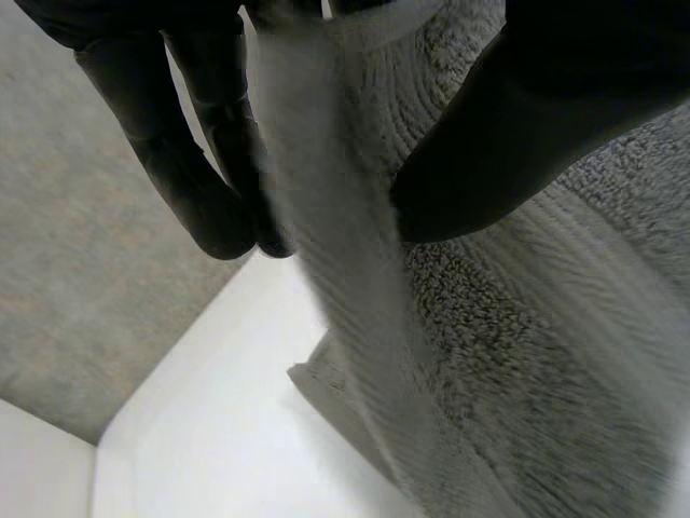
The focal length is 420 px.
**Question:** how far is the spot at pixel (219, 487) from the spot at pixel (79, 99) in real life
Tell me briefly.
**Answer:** Roughly 20.0 in.

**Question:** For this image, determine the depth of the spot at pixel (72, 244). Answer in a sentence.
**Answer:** It's roughly 22.1 in from the lens.

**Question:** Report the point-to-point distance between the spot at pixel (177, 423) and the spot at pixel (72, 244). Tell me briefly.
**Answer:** About 11.4 in apart.

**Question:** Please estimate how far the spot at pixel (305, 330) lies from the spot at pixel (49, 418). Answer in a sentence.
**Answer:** The distance is about 16.6 in.

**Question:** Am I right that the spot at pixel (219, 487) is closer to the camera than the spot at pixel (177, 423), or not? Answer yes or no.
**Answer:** yes

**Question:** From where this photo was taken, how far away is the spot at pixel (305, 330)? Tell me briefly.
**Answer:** Somewhere near 16.2 in.

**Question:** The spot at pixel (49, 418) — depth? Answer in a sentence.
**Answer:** I'd say 22.4 in.

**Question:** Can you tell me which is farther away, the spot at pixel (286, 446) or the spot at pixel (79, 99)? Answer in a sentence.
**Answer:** The spot at pixel (79, 99) is deeper.

